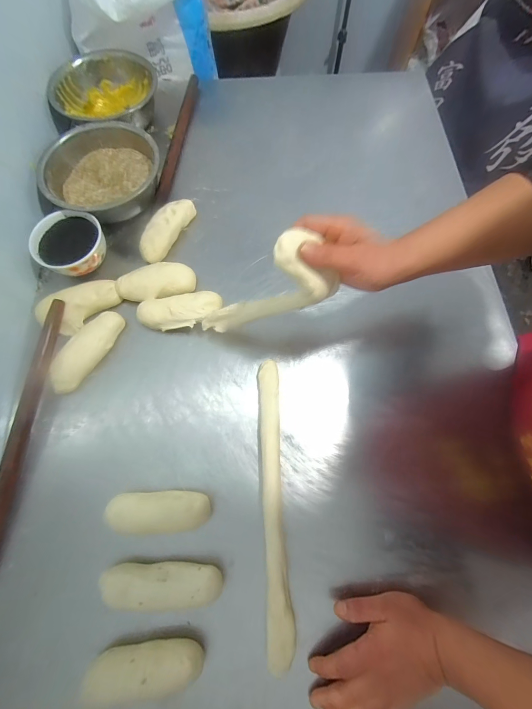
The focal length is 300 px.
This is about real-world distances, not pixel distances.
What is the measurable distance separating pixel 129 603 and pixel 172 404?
23.9cm

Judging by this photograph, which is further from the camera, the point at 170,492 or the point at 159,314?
the point at 159,314

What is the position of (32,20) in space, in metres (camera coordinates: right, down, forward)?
(-0.486, -0.694, 0.627)

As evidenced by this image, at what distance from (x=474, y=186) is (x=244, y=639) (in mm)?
1828

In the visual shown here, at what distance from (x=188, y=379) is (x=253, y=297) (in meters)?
0.176

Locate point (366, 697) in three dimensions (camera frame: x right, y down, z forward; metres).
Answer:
(0.109, 0.373, 0.328)

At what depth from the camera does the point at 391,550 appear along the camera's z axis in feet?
1.314

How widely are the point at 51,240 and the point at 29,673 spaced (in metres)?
0.594

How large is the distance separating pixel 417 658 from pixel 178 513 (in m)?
0.310

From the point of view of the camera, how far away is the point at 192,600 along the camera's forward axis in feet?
1.161

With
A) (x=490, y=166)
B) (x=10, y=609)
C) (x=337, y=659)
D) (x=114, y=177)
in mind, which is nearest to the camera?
(x=337, y=659)

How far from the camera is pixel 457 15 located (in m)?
0.934

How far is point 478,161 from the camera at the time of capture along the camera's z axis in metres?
1.330

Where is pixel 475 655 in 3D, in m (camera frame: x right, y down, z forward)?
(0.201, 0.289, 0.290)

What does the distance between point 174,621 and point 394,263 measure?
505 mm

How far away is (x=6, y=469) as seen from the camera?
0.428 m

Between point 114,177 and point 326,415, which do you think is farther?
point 114,177

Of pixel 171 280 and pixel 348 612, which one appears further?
pixel 171 280

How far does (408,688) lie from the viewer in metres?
0.325

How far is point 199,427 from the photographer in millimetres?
443

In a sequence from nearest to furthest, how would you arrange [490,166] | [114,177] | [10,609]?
[10,609]
[114,177]
[490,166]

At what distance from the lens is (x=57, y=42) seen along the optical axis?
67.0 cm

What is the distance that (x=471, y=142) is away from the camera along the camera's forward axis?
49.95 inches
